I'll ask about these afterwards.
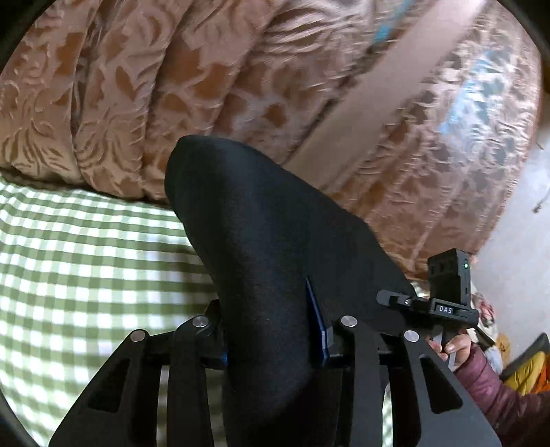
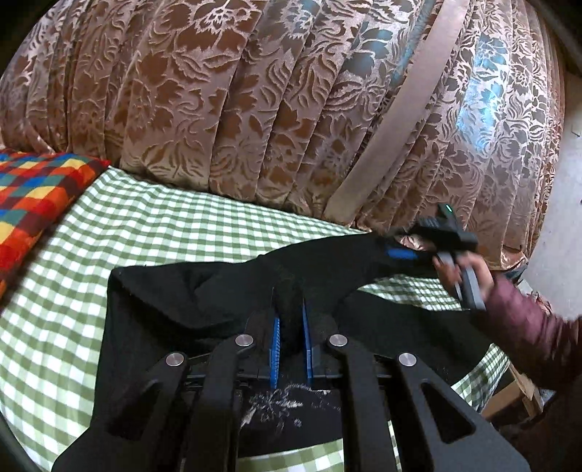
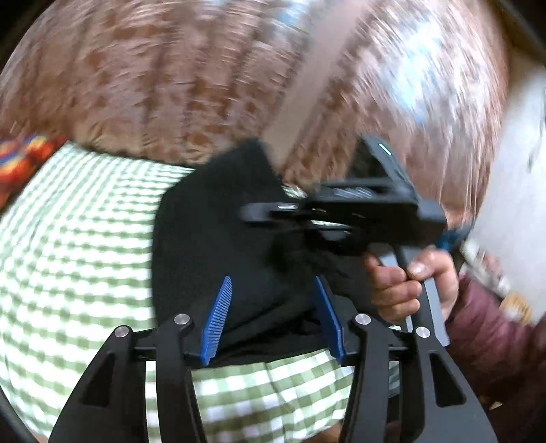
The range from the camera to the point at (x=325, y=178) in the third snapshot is 687 mm.
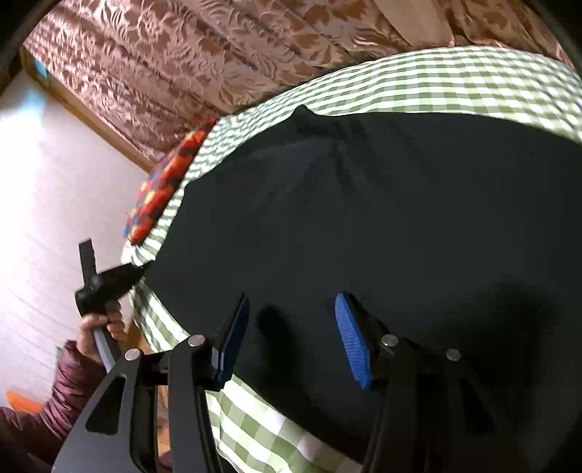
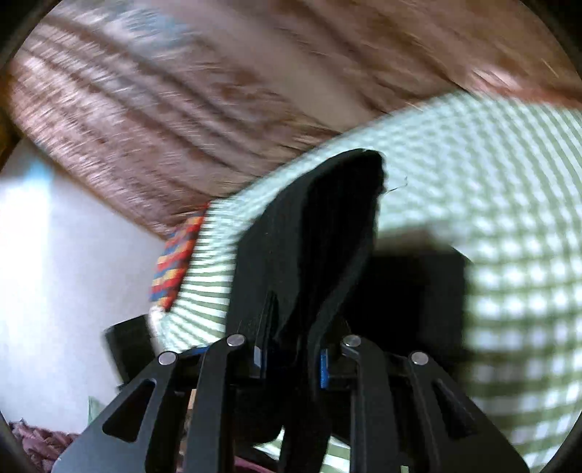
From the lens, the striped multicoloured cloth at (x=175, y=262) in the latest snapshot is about 705 mm away.
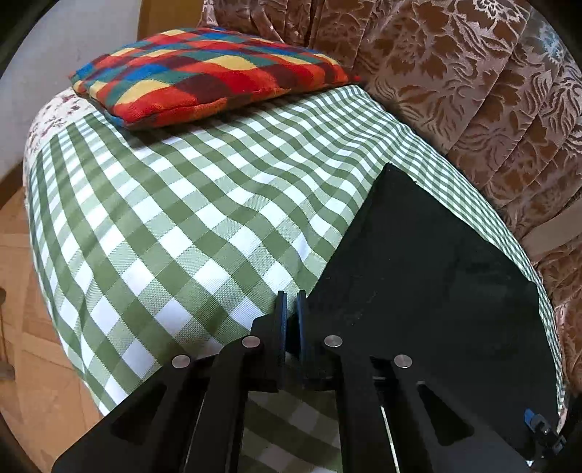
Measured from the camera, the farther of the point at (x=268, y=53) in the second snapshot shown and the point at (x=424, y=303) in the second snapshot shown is the point at (x=424, y=303) in the second snapshot shown.
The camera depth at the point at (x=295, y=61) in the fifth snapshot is 278 mm.
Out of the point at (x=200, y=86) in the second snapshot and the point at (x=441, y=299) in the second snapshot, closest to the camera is the point at (x=200, y=86) in the second snapshot.
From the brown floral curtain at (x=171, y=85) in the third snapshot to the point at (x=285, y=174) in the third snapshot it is 418 mm.
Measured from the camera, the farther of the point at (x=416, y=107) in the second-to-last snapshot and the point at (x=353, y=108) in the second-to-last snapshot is the point at (x=353, y=108) in the second-to-last snapshot.
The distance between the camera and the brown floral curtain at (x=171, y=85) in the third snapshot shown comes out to 342 mm.
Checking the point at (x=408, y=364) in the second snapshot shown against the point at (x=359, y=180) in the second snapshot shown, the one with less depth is the point at (x=408, y=364) in the second snapshot shown.
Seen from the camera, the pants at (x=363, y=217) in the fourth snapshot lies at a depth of 131 mm.
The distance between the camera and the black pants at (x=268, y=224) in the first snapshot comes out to 106 mm.
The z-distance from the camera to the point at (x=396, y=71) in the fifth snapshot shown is 272 mm.
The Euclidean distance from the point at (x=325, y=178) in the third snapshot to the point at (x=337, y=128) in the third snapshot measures 188 mm.
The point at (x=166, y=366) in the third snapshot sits 50 mm from the camera.
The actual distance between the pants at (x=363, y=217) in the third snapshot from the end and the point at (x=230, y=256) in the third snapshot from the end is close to 122 mm.
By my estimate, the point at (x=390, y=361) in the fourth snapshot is 63 mm from the camera.
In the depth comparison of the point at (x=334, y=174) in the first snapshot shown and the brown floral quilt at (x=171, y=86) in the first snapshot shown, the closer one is the brown floral quilt at (x=171, y=86) in the first snapshot shown.
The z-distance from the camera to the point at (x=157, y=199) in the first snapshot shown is 292 mm.
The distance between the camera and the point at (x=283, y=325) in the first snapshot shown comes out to 85 mm.
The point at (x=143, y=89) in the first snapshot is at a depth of 150 mm.
